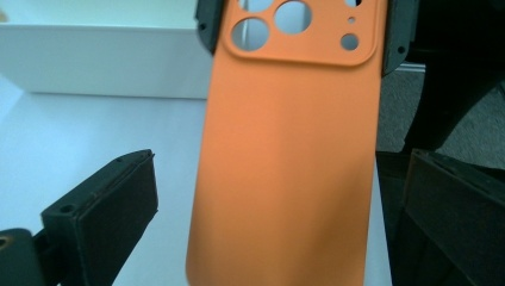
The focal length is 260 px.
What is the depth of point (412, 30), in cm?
10.3
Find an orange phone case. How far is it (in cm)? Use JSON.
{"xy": [279, 221], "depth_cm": 10.0}
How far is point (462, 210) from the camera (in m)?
0.07
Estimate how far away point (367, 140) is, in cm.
10.1
